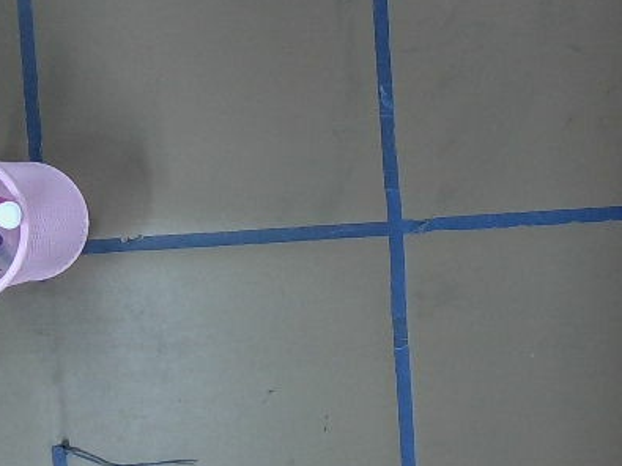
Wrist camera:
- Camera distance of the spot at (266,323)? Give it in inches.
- The spot at (266,323) sits 20.4 in from the camera.
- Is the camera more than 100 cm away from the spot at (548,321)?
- no
